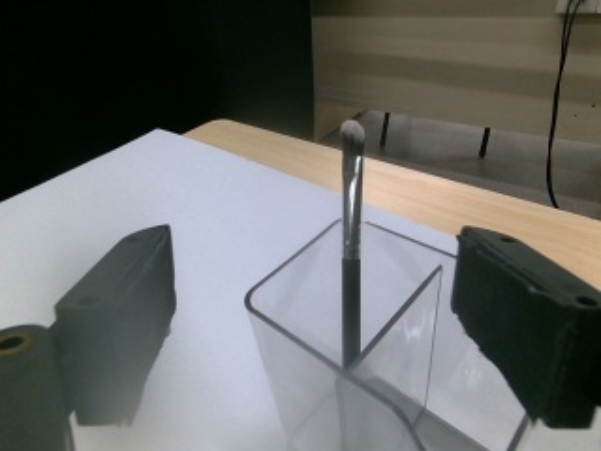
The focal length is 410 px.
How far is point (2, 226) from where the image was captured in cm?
39.3

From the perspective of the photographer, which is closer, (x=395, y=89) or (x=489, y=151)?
(x=395, y=89)

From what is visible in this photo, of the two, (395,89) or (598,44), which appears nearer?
(598,44)

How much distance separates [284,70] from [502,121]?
0.704 m

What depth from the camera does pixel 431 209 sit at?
367 mm

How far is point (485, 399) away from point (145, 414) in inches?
6.72

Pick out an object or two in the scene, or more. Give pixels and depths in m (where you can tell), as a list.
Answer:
- dark makeup brush (352, 254): 0.159 m
- clear acrylic organizer (307, 361)

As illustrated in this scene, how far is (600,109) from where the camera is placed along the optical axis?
1.144 meters

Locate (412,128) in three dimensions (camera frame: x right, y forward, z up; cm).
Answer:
(53.5, 199.6, 46.7)

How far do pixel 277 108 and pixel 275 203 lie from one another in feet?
2.982

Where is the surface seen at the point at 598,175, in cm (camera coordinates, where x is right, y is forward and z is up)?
(104.5, 148.6, 17.6)

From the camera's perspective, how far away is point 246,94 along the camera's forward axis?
1.097 meters

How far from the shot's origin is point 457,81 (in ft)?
4.382

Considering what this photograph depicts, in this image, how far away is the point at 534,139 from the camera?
1758mm

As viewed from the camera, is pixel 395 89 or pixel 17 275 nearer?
pixel 17 275

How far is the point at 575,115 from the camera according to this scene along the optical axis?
3.900 feet

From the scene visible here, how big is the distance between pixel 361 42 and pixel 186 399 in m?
1.476

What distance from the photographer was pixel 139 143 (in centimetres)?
51.8
